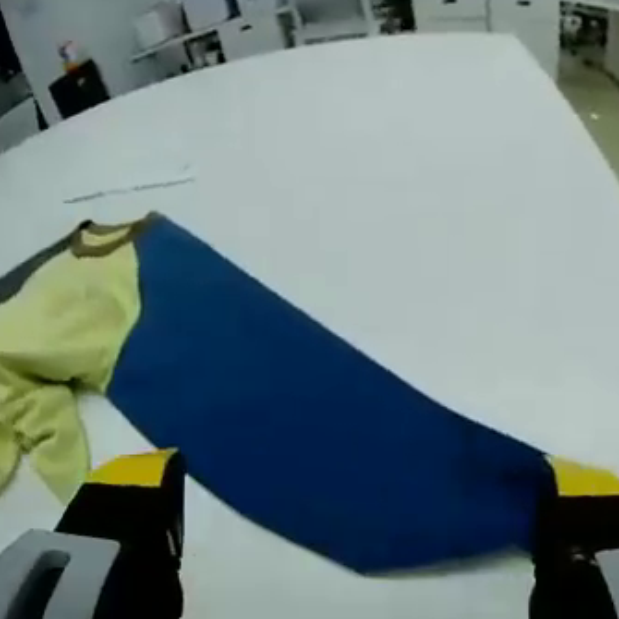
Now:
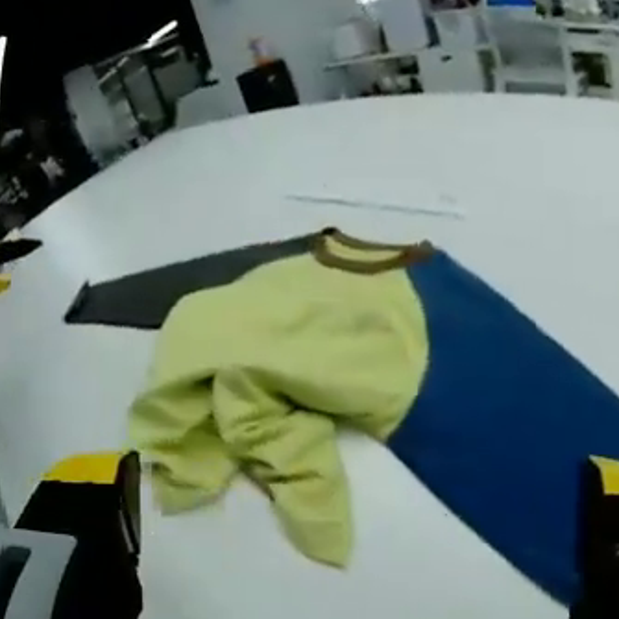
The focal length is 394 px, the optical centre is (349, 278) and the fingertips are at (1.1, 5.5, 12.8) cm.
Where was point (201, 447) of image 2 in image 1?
out of view
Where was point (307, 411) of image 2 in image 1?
[52, 383]
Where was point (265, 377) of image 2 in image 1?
[14, 361]
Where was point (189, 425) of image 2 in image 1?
out of view
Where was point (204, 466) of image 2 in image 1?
out of view
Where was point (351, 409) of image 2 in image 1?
[76, 371]
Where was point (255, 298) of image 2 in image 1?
[25, 299]
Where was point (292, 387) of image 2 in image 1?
[36, 364]
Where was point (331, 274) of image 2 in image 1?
[80, 262]
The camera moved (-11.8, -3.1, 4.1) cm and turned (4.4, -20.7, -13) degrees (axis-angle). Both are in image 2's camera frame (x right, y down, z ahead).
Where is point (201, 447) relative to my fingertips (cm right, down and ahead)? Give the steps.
Match in image 1: out of view, so can't triangulate
Estimated depth ≈ 24.4 cm
Right of the camera ≈ -10.4 cm
Down from the camera ≈ 11.8 cm
Offset = (right, down, depth) - fingertips = (-10.4, 11.8, 24.4) - (1.1, 5.5, 12.8) = (-11.5, 6.3, 11.6) cm
Would closing now pinch that exact spot? no
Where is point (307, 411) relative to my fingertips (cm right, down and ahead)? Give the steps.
Match in image 1: (52, 383)
Lens distortion: too large to triangulate
Estimated depth ≈ 25.3 cm
Right of the camera ≈ -2.8 cm
Down from the camera ≈ 8.9 cm
Offset = (right, down, depth) - fingertips = (-2.8, 8.9, 25.3) - (1.1, 5.5, 12.8) = (-3.9, 3.4, 12.5) cm
Would closing now pinch that exact spot? no
